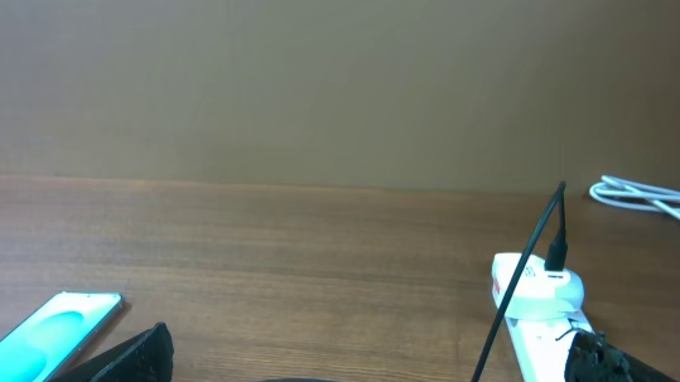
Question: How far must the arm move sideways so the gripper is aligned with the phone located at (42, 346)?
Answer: 10.4 in to the left

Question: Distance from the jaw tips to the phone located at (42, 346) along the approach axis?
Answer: ~6.8 in

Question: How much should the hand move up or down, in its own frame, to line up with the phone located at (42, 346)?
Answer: 6.7 in down

